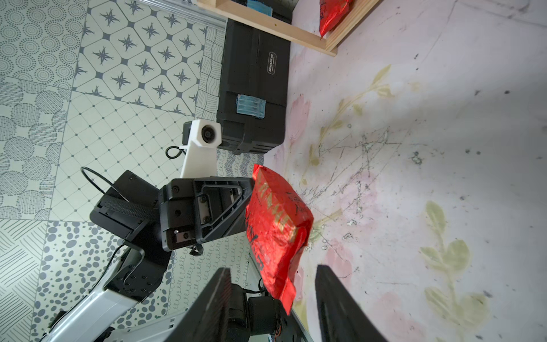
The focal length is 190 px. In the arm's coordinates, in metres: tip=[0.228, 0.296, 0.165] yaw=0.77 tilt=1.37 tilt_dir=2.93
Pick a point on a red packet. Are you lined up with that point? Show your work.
Red packet: pixel (278, 215)
Where the gripper would land, going straight down: (469, 278)
Gap right in the image: about -0.013 m
Gap up in the image: about 0.033 m
Image right, in the arm's axes = (cos(yaw), sin(yaw)) = (cos(0.77), sin(0.77)) = (0.718, 0.696)
Image up, in the arm's axes = (-sin(yaw), cos(yaw)) = (-0.696, 0.718)
Move = gap right * image right + gap up * image up = -0.013 * (0.718, 0.696) + 0.033 * (-0.696, 0.718) = (-0.032, 0.015) m
New position = tip + move = (0.228, 0.296) + (-0.032, 0.015) = (0.196, 0.311) m
Distance to move = sqrt((-0.032)^2 + 0.015^2) = 0.035 m
Lined up (within 0.02 m)? 0.035 >= 0.02, so no
